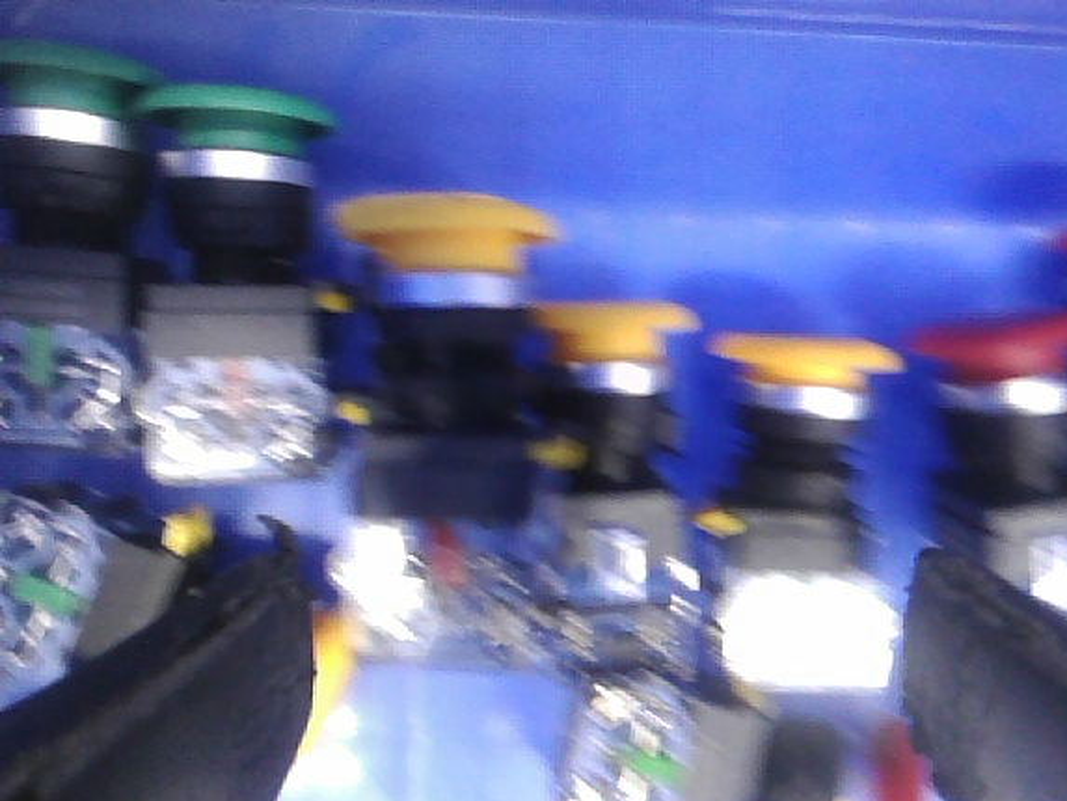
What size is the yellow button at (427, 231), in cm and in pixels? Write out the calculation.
True size: about 3.9 cm
Opposite edges: (341, 228), (556, 236)
Size in the image = sqrt((556 - 341)^2 + (236 - 228)^2) = 215 px
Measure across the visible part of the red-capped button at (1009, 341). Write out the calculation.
True size: about 1.3 cm
Opposite edges: (1007, 318), (1014, 377)
Size in the image = sqrt((1014 - 1007)^2 + (377 - 318)^2) = 59 px
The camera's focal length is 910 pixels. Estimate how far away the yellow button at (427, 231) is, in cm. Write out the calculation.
Depth = focal length * true size / size in the image = 910 * 3.9 / 215 = 16.5 cm
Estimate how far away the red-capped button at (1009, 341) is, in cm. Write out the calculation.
Depth = focal length * true size / size in the image = 910 * 1.3 / 59 = 20.1 cm
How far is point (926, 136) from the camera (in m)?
0.225
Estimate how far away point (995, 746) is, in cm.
8.8
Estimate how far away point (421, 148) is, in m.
0.215
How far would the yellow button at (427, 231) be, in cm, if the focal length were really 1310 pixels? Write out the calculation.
Depth = focal length * true size / size in the image = 1310 * 3.9 / 215 = 23.8 cm
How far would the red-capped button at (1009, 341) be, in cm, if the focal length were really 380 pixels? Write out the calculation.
Depth = focal length * true size / size in the image = 380 * 1.3 / 59 = 8.4 cm
